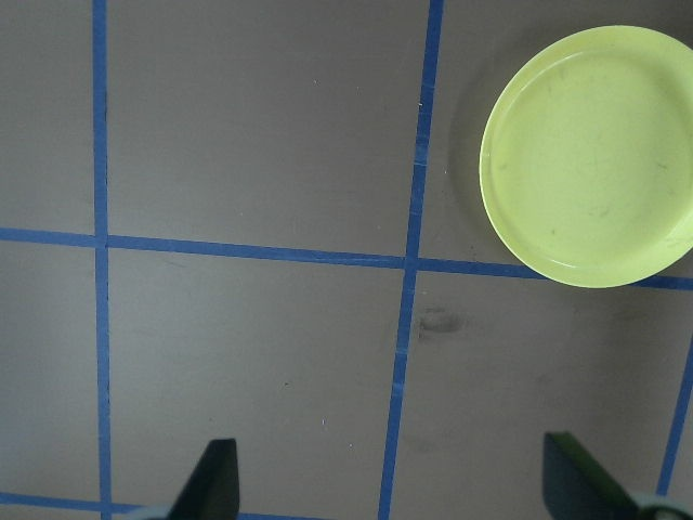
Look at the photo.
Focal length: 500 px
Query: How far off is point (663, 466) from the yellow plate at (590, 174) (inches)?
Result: 10.3 in
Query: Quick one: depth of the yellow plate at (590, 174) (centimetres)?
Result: 37.4 cm
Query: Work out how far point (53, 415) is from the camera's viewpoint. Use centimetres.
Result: 42.3 cm
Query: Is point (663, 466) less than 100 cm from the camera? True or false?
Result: true
